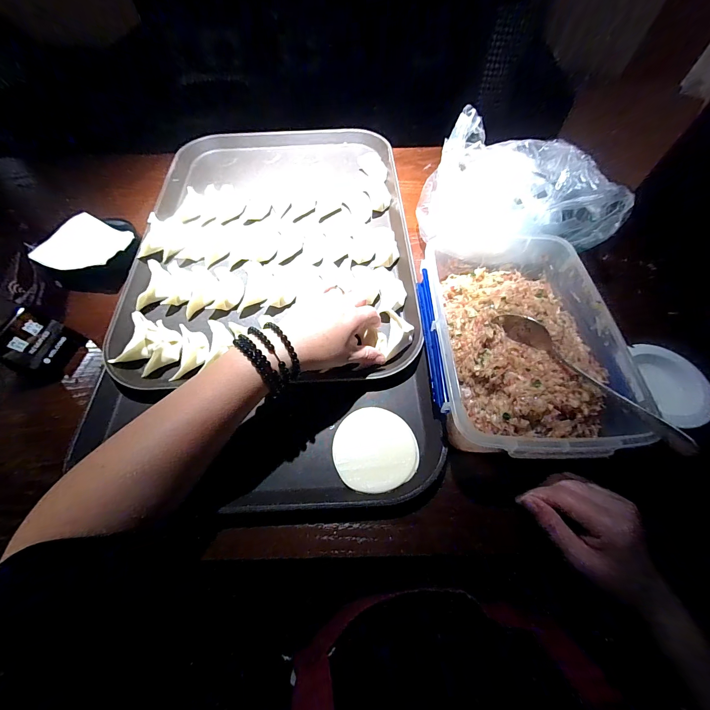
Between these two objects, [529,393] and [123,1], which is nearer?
[529,393]

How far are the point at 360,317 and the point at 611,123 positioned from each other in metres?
0.474

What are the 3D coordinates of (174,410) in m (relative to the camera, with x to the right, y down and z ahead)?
(-0.138, 0.043, 0.234)

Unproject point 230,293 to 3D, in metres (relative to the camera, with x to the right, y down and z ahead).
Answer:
(-0.162, -0.080, 0.396)

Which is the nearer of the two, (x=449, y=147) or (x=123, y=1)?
(x=449, y=147)

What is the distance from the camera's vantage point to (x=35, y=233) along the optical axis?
1.445 ft

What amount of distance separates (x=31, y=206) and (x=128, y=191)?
0.473 feet

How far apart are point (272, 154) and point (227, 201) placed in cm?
16.4

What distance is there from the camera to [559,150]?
0.385 metres

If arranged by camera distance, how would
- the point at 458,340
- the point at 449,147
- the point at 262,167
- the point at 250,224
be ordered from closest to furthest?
the point at 458,340, the point at 449,147, the point at 250,224, the point at 262,167

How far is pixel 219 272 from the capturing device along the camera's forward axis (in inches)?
16.37

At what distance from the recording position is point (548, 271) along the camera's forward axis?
0.383m

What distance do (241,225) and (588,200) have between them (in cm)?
45.8

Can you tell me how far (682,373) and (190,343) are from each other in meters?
0.548

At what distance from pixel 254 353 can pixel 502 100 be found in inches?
24.36

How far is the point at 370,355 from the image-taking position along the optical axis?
0.325 m

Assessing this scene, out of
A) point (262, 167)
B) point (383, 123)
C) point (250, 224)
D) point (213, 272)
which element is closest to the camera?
point (213, 272)

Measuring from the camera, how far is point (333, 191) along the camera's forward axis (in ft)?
1.650

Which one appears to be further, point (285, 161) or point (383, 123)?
point (383, 123)

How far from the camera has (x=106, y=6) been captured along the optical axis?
17.02 inches

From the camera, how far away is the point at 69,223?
0.437 m

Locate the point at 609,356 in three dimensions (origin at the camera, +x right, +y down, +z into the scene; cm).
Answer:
(24.8, 0.1, 29.8)

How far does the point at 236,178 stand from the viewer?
0.521m
